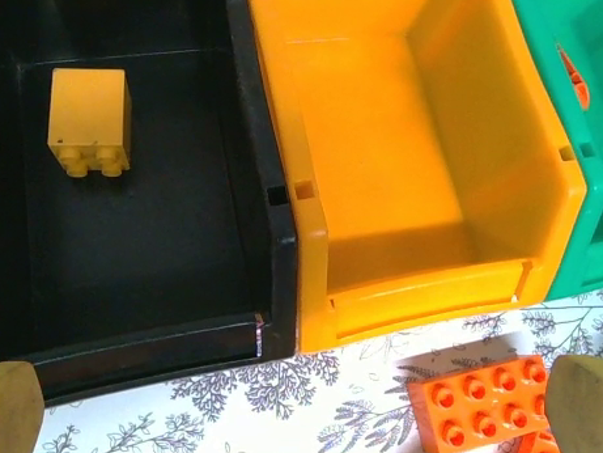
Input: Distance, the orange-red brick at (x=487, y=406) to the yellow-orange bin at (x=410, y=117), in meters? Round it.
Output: 0.15m
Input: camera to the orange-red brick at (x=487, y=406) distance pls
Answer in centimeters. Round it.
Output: 24cm
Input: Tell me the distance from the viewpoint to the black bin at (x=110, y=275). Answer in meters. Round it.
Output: 0.24m
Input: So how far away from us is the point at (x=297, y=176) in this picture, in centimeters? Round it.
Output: 18cm
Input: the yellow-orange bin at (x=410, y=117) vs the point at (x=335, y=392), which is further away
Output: the yellow-orange bin at (x=410, y=117)
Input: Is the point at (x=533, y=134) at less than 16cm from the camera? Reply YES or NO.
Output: NO
